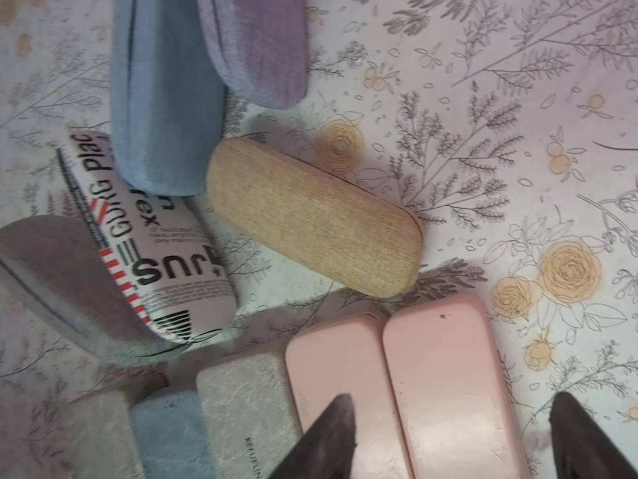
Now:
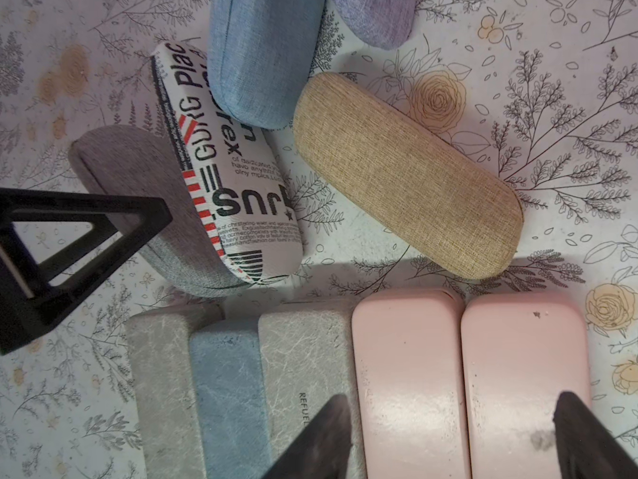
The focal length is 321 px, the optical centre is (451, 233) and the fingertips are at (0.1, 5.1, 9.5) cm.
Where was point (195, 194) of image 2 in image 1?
[114, 270]
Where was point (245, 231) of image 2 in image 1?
[169, 295]
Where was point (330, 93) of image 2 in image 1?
[234, 155]
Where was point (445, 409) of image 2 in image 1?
[382, 421]
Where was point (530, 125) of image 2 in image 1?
[420, 154]
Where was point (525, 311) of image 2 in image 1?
[433, 315]
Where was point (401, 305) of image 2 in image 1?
[326, 333]
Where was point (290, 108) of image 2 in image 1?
[203, 174]
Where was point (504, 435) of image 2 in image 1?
[440, 435]
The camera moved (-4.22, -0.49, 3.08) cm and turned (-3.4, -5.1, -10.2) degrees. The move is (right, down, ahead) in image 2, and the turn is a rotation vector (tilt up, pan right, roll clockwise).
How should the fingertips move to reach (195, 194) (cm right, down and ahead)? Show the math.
In image 1: (114, 270)
Lens distortion: small
Without the rotation = (114, 270) rotated by (3.4, 5.1, 10.2) degrees = (169, 196)
Parallax in x = 169 - 195 = -26 px
Pixels from centre = 169 - 451 = -282 px
Depth = (focal length × move right - pixels from centre × move ahead) / parallax = (321 × (-4.22) - (-282) × 3.08) / (-26) = (-1354.62 - (-868.56)) / (-26) = -486.06 / (-26) = 18.7 cm
Right of the camera ≈ -15.0 cm
Down from the camera ≈ -2.1 cm
From the fingertips = (right, down, depth) - fingertips = (-15.0, -2.1, 18.7) - (0.1, 5.1, 9.5) = (-15.1, -7.2, 9.2) cm
Between the fingers? no
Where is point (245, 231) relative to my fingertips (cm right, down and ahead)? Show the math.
In image 1: (169, 295)
Lens distortion: small
Without the rotation = (169, 295) rotated by (3.4, 5.1, 10.2) degrees = (213, 227)
Parallax in x = 213 - 245 = -32 px
Pixels from centre = 213 - 451 = -238 px
Depth = (focal length × move right - pixels from centre × move ahead) / parallax = (321 × (-4.22) - (-238) × 3.08) / (-32) = (-1354.62 - (-733.04)) / (-32) = -621.58 / (-32) = 19.4 cm
Right of the camera = (x - centre x) × depth / focal length = (245 - 451) × 19.4 / 321 = -12.4 cm
Down from the camera = (y - centre y) × depth / focal length = (231 - 233) × 19.4 / 321 = -0.1 cm
From the fingertips = (right, down, depth) - fingertips = (-12.4, -0.1, 19.4) - (0.1, 5.1, 9.5) = (-12.5, -5.2, 9.9) cm
Between the fingers? no
